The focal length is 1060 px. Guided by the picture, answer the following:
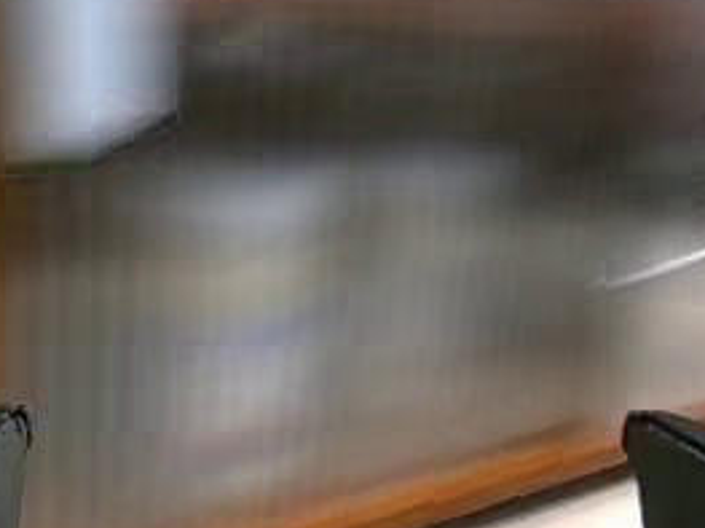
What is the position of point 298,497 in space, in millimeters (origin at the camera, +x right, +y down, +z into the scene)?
(-15, 66, 292)

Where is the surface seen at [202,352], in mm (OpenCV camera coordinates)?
(-38, 22, 262)

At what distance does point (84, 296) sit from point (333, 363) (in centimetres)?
7.9

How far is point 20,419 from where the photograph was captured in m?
0.10

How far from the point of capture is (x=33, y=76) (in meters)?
0.20

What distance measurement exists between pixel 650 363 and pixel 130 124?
21.9 centimetres

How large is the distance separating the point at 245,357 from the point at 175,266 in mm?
34

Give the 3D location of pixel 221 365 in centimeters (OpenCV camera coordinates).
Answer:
(-3.4, 2.6, 26.7)

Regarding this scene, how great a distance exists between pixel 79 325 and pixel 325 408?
0.268ft

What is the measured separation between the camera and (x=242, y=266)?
26.4cm

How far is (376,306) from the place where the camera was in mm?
294

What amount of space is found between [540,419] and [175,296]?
147mm

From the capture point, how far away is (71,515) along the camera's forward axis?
0.813ft

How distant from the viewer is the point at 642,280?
361mm

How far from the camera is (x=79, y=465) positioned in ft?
0.81

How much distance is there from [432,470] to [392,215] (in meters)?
0.08

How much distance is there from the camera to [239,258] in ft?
0.86

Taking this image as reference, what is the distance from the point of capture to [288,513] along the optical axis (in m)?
0.29
